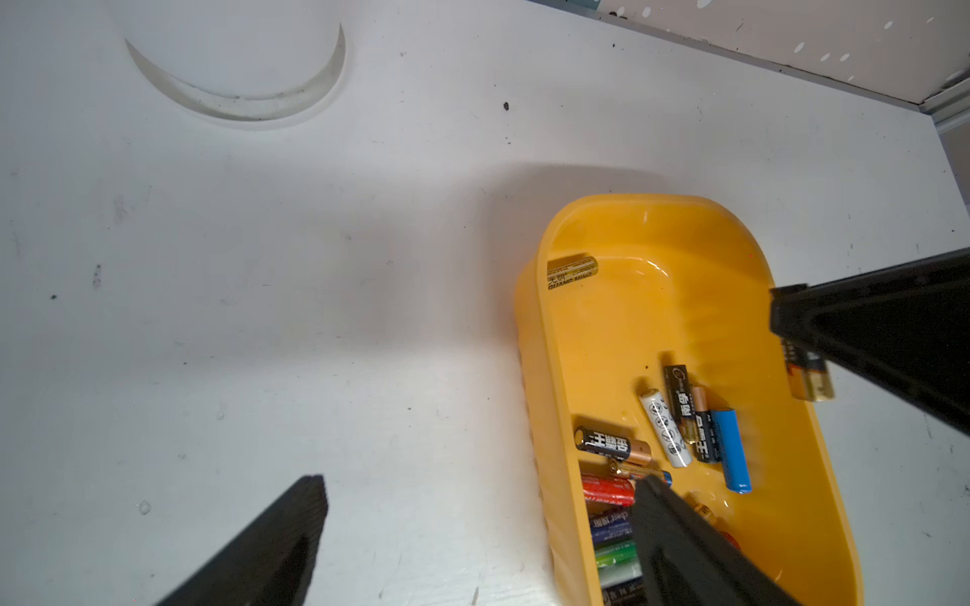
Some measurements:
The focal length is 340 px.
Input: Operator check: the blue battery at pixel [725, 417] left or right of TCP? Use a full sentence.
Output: Relative to the gripper, the blue battery at pixel [725, 417] is on the right.
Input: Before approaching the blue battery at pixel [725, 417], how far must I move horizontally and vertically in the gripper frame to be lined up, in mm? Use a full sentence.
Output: It's 166 mm right and 84 mm down in the gripper's frame.
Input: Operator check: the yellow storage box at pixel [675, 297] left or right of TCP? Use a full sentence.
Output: Relative to the gripper, the yellow storage box at pixel [675, 297] is on the right.
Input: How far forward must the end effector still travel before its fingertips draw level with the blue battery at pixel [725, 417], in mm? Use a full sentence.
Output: The approach-axis offset between the TCP and the blue battery at pixel [725, 417] is 108 mm.
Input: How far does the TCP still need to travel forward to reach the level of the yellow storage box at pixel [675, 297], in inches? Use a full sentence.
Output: Looking down the gripper's axis, the fingertips are behind the yellow storage box at pixel [675, 297] by 6.9 in.
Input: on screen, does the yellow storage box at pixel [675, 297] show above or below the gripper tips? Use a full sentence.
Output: In the camera image, the yellow storage box at pixel [675, 297] is above the gripper tips.
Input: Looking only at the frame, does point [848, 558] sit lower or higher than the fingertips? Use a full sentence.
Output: In the frame, point [848, 558] appears lower than the fingertips.
